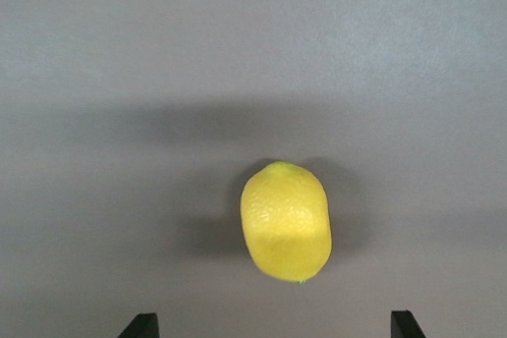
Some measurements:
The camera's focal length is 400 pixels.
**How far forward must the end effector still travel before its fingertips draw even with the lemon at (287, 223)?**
78 millimetres

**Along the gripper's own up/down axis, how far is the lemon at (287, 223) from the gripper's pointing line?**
Up by 21 millimetres

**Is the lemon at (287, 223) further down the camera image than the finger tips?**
No

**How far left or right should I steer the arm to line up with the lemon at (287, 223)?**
Right by 3 millimetres

